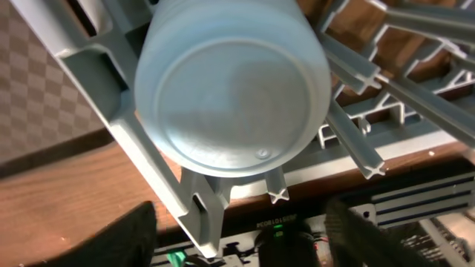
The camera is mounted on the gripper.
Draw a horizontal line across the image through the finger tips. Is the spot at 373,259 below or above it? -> below
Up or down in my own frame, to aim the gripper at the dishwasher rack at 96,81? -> up
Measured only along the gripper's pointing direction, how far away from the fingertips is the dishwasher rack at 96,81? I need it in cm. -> 3.0 cm
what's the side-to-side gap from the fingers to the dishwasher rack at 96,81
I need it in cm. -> 5.9 cm left
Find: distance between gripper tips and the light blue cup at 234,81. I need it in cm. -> 5.6 cm
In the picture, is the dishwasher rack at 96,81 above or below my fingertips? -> above
